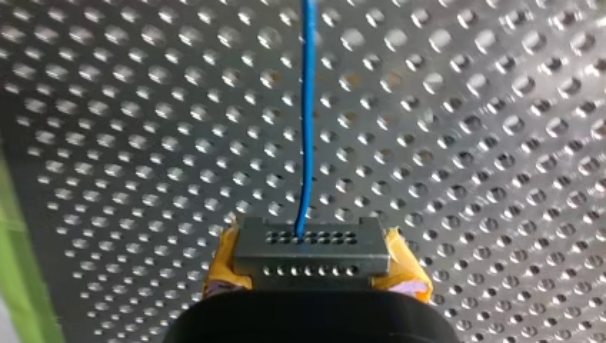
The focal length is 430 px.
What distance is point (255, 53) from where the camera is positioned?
0.213 metres

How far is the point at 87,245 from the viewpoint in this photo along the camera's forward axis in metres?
0.298

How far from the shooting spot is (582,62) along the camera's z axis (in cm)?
19.2

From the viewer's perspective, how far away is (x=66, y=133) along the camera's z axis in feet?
0.835

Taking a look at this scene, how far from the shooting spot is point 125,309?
1.080 ft

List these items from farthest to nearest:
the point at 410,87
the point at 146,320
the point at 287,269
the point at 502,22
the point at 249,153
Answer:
the point at 146,320 > the point at 249,153 > the point at 410,87 > the point at 502,22 > the point at 287,269

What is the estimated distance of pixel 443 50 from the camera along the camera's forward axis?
199mm

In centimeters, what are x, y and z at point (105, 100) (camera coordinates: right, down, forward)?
(-11.1, -4.6, 23.9)

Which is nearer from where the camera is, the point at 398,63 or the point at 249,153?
the point at 398,63

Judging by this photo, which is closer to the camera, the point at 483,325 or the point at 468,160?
the point at 468,160

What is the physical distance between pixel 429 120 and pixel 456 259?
9.0 centimetres

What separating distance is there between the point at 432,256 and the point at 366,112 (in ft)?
0.325

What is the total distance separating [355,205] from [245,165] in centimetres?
6.7

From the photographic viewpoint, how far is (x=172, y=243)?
0.285m

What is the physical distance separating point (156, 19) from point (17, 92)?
101mm

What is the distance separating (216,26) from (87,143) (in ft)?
0.362

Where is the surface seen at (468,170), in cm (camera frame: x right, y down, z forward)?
(8.6, -0.7, 22.6)

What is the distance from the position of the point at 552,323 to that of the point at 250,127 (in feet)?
0.727

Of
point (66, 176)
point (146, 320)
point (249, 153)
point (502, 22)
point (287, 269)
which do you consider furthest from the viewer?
point (146, 320)

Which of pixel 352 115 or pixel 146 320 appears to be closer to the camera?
pixel 352 115

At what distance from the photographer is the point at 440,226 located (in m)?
0.246

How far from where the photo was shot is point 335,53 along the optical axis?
20.7cm

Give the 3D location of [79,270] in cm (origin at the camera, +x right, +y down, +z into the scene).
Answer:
(-16.3, 6.3, 31.2)
